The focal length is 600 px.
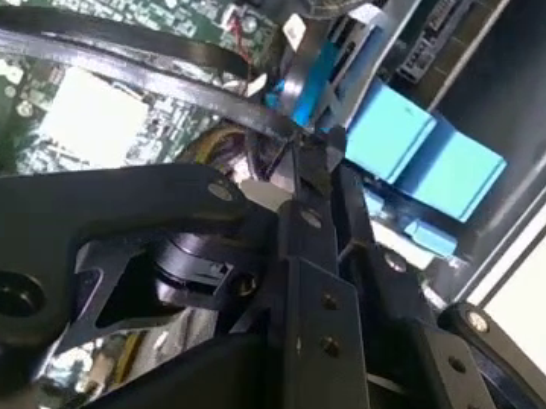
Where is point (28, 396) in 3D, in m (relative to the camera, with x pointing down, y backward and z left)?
(0.022, -0.069, 0.028)

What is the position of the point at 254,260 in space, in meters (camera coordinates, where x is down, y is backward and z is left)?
(0.010, -0.109, 0.003)

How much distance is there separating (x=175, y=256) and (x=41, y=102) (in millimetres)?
251

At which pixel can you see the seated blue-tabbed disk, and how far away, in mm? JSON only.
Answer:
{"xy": [434, 160], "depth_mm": 198}

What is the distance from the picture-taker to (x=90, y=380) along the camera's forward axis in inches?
15.21

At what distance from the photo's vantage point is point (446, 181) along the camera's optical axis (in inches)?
7.86

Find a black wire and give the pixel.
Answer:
(114,32)

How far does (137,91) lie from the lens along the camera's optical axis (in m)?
0.32

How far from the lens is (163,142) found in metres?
0.33

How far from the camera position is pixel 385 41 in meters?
0.20

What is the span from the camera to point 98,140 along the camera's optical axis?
325 millimetres

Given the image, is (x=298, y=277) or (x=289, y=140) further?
(x=289, y=140)

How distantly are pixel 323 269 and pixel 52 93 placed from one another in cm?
26.2

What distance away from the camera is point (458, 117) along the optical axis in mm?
284

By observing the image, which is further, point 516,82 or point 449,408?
point 516,82

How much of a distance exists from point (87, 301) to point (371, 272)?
0.06 m

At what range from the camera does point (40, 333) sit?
0.218 feet

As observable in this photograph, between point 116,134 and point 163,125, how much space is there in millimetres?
25

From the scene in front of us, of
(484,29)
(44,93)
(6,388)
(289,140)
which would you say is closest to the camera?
(6,388)
